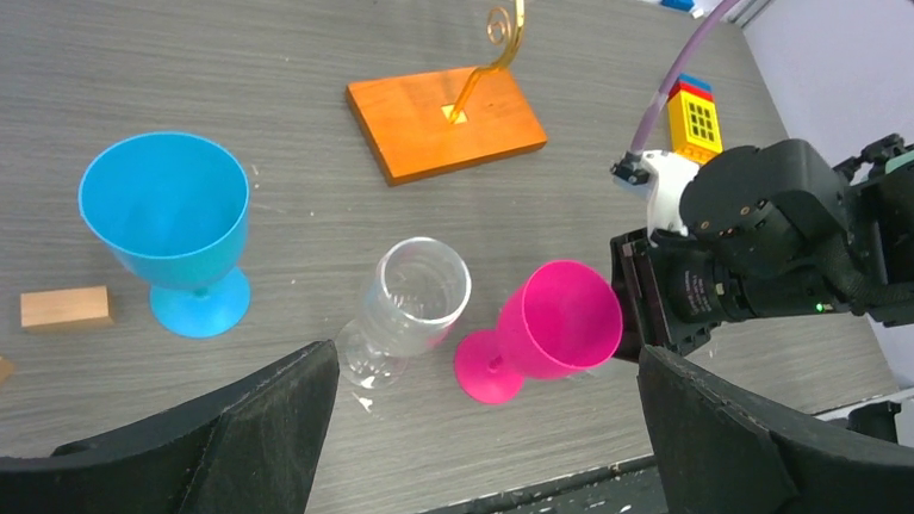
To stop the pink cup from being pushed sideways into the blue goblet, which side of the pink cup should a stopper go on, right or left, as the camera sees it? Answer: left
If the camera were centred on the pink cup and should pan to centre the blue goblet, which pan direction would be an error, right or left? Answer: right
